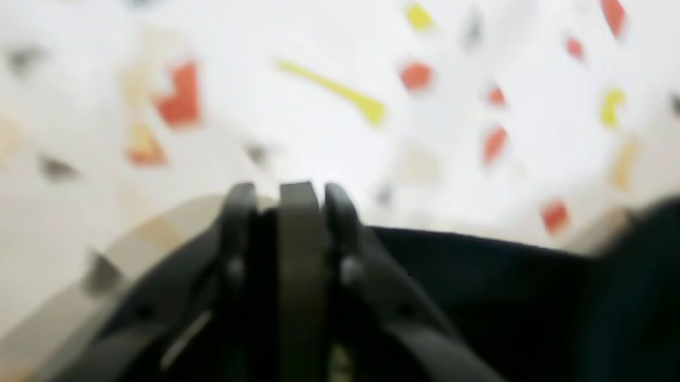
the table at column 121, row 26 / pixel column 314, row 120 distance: 4.2 centimetres
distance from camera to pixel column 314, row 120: 12.6 centimetres
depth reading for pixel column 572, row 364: 14.4 centimetres
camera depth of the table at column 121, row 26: 11.2 centimetres
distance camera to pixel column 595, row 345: 14.7 centimetres
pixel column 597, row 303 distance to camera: 14.8 centimetres
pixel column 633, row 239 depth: 15.6 centimetres
